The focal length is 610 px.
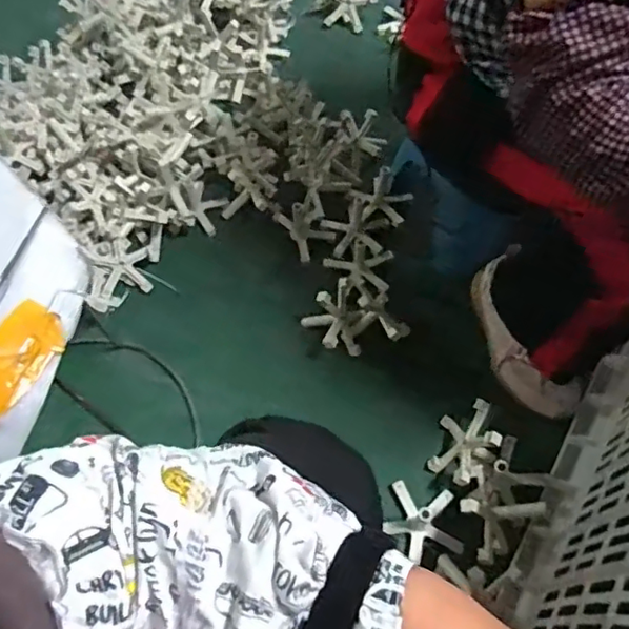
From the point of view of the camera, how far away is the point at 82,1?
1139mm

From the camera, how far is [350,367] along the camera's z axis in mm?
910

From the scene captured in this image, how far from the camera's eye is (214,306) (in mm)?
949

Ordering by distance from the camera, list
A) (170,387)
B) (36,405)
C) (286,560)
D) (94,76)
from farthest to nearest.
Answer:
(94,76)
(170,387)
(36,405)
(286,560)

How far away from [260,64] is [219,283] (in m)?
0.457

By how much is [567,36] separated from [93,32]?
988 millimetres

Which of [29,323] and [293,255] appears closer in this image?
[29,323]

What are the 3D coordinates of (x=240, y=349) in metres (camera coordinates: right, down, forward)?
(-0.113, 0.054, 0.926)

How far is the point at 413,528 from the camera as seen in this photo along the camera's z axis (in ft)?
2.480

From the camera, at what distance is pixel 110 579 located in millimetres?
259

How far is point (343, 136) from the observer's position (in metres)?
1.013

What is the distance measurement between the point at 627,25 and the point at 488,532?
0.534m

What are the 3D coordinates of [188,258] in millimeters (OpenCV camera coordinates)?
(-201, -90, 971)

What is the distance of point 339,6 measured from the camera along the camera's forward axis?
1.204 meters

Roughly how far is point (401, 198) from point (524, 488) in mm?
491

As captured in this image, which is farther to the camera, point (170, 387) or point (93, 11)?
point (93, 11)

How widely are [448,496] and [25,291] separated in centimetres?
55.3

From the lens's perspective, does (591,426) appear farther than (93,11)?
No

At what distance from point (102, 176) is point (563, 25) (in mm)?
769

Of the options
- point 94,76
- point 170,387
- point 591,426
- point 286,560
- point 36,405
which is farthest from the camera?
point 94,76

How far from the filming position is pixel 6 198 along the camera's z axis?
460 millimetres

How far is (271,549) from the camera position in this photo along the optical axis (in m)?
0.274

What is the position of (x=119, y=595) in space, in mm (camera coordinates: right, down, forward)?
(-84, 120, 261)
